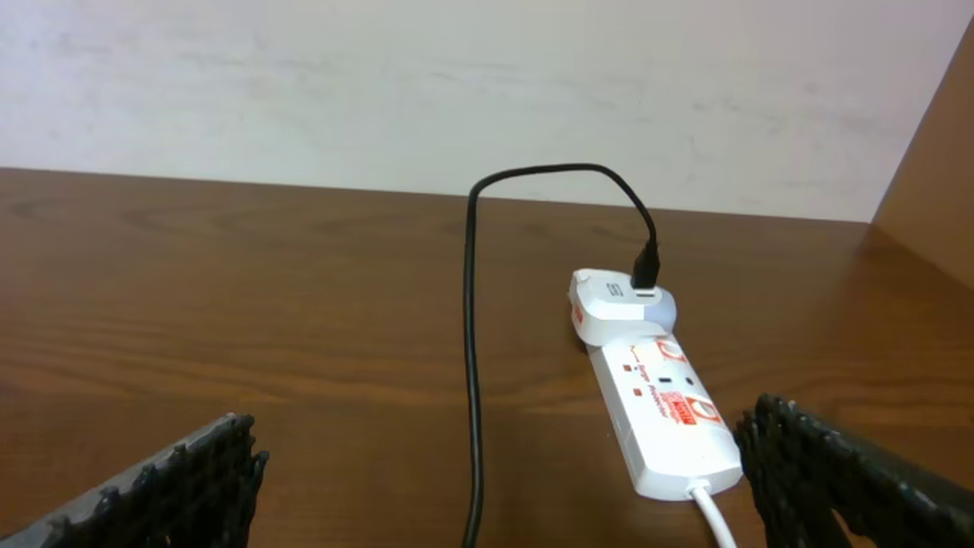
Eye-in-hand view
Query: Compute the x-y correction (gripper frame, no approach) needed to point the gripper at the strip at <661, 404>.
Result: 10.8 centimeters to the right; 12.8 centimeters down
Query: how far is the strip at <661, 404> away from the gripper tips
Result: 23.9 centimeters
